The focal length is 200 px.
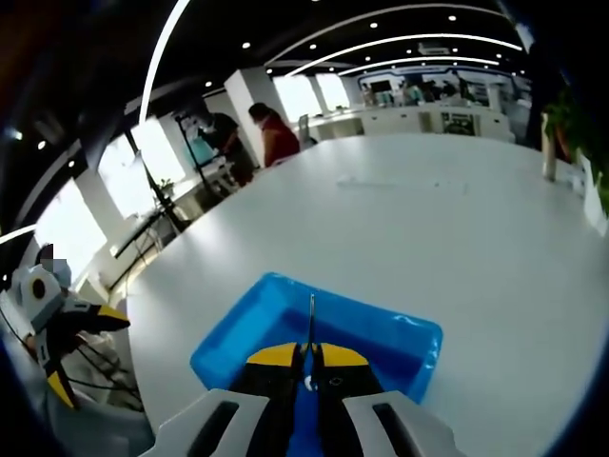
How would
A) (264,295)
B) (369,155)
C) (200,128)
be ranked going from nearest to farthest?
(264,295)
(369,155)
(200,128)

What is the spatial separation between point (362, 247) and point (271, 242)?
163 mm

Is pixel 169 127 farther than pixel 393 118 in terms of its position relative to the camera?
Yes

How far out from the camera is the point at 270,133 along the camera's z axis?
4.946 feet

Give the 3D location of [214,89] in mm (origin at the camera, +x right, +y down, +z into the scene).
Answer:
(-2002, -3400, 3057)

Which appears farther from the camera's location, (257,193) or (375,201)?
(257,193)

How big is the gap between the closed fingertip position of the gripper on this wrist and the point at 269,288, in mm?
86

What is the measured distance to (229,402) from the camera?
0.048 meters

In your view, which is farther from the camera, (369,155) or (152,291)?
(369,155)

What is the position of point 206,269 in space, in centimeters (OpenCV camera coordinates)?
(-19.7, 4.9, 35.9)

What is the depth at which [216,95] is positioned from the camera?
10.765 feet

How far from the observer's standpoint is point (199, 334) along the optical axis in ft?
0.754

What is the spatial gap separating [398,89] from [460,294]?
18.655 feet

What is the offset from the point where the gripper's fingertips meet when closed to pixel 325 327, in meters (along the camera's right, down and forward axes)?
(0.015, 0.017, 0.058)

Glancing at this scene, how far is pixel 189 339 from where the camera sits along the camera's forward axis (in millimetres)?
226

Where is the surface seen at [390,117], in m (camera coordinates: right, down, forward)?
(1.021, -1.553, 1.939)

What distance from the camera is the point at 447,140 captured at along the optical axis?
1.769ft

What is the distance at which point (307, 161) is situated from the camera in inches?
29.81

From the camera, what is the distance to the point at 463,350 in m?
0.115

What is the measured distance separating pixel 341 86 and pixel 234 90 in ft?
12.316

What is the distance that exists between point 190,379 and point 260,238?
27.4 cm

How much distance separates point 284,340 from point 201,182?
2.095m

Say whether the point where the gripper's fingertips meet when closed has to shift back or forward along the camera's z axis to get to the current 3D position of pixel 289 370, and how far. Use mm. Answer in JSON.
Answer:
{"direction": "back", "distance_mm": 55}

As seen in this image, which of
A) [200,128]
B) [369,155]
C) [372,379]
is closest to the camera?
[372,379]

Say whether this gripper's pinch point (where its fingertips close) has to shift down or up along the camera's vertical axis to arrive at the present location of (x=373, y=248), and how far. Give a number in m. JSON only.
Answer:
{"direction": "up", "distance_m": 0.058}

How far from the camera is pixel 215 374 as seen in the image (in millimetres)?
144

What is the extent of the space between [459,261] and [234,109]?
16.411 feet
